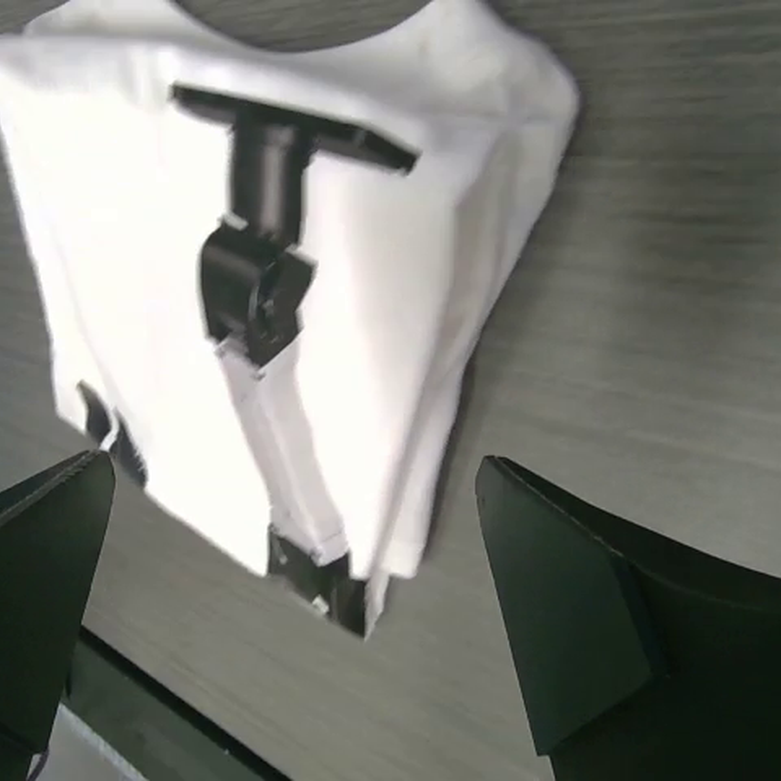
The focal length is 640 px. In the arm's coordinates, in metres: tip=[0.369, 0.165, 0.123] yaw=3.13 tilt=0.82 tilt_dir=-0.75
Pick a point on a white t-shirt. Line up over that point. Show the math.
White t-shirt: pixel (137, 212)
Spot straight below the gripper: (455, 373)
Offset right in the image ≈ -0.139 m
Offset up in the image ≈ 0.045 m
Image right, in the arm's axes = (cos(yaw), sin(yaw)) = (cos(3.13), sin(3.13)) = (-1.000, 0.012)
Image up, in the arm's axes = (-sin(yaw), cos(yaw)) = (-0.012, -1.000)
Move = offset right × image right + offset up × image up = -0.139 × (-1.000, 0.012) + 0.045 × (-0.012, -1.000) = (0.138, -0.047) m
Target = tip + move = (0.369, 0.165) + (0.138, -0.047) = (0.507, 0.118) m
Distance to move = √(0.138² + (-0.047)²) = 0.146 m
Lined up before the move (within 0.02 m)? 0.146 ≥ 0.02, so no
